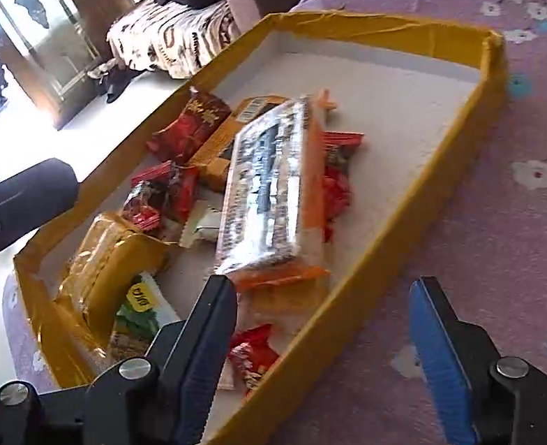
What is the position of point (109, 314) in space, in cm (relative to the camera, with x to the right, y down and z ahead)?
(-9.1, 5.2, 22.2)

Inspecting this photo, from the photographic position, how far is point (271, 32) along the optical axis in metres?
0.37

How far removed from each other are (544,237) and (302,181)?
0.12 metres

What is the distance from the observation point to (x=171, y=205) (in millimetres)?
273

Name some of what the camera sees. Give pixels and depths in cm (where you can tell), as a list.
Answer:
- long clear-wrapped cracker pack [270, 180]
- gold packet [99, 264]: 22.7 cm
- shallow yellow-rimmed tray [455, 149]: 19.5 cm
- small red candy [254, 355]: 18.5 cm

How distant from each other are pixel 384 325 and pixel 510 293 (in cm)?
6.1

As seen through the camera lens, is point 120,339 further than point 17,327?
No

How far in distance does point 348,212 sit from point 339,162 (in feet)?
0.10

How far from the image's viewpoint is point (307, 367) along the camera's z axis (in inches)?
6.76

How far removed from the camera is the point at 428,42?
0.27 metres

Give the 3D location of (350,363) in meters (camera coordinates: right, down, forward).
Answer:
(0.034, 0.065, 0.188)

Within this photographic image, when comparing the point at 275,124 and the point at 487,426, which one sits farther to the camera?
the point at 275,124

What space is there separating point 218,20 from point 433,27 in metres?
1.50

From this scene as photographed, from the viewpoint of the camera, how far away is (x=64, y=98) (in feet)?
9.12

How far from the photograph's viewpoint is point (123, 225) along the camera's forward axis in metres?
0.24

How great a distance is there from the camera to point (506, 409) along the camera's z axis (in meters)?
0.07

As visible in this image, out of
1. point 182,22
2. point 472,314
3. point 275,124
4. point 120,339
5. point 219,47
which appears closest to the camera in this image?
point 472,314

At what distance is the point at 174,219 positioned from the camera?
27.0cm
